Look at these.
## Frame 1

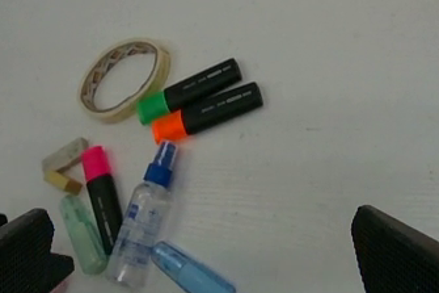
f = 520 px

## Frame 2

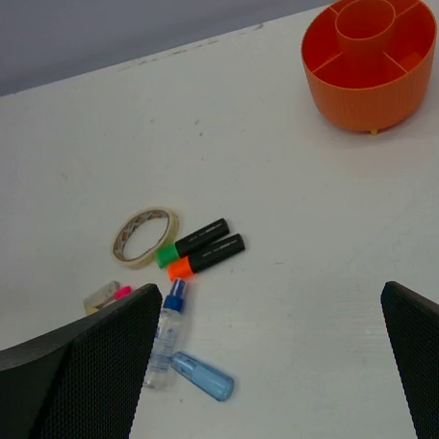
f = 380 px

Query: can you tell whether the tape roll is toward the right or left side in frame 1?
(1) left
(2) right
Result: 1
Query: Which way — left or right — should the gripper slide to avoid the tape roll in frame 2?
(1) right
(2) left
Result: 1
